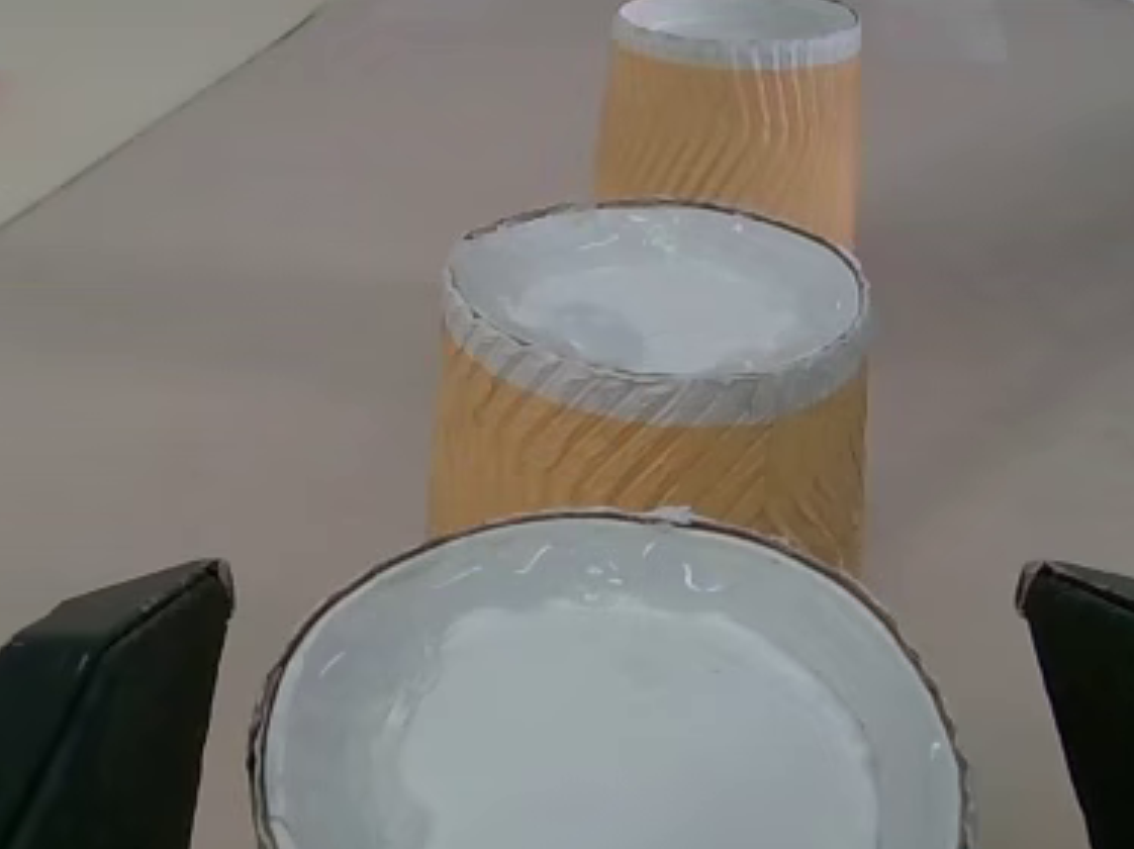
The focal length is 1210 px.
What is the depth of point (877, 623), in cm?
8.9
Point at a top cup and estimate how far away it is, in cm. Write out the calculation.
Location: (735, 83)
Edge pixels: (608, 91), (858, 122)
Size in the image = sqrt((858 - 608)^2 + (122 - 91)^2) = 252 px
True size ≈ 5.3 cm
Distance = focal length * true size / size in the image = 1210 * 5.3 / 252 = 25.4 cm
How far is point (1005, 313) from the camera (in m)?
0.320
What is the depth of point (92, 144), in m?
0.443
